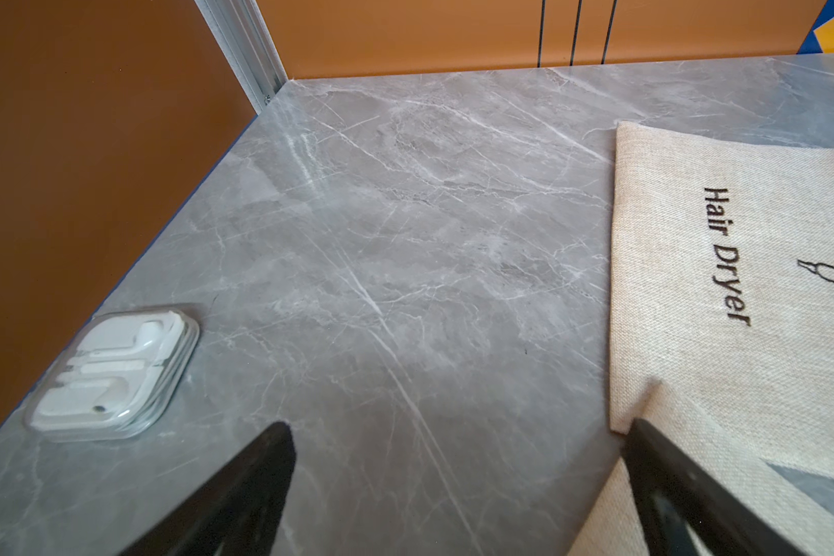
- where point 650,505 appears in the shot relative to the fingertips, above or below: below
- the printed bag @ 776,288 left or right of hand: right
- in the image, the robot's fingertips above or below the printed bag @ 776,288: below
